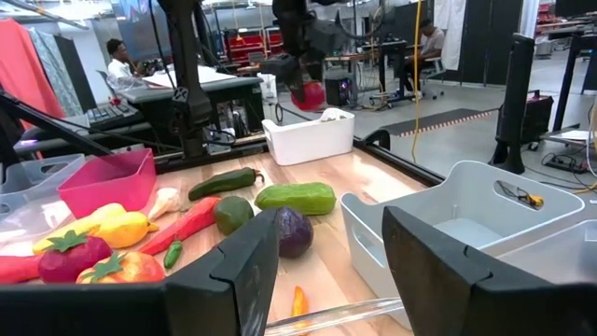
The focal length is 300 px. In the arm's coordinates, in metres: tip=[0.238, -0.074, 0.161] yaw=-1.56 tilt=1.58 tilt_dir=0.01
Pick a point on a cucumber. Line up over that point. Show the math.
Cucumber: pixel (310, 197)
Where the gripper would land: below the image
Offset right in the image ~ -0.016 m
Offset up in the image ~ 0.304 m
Image right, in the arm's axes = (cos(yaw), sin(yaw)) = (cos(-1.56), sin(-1.56)) = (0.011, -1.000)
Image up, in the arm's axes = (-sin(yaw), cos(yaw)) = (1.000, 0.011)
Move = offset right * image right + offset up * image up = -0.016 * (0.011, -1.000) + 0.304 * (1.000, 0.011) = (0.304, 0.019) m
Target = tip + move = (0.238, -0.074) + (0.304, 0.019) = (0.542, -0.055) m
Distance to move = sqrt(0.304**2 + 0.019**2) = 0.305 m
Lined up before the move (within 0.02 m)? 0.305 >= 0.02, so no
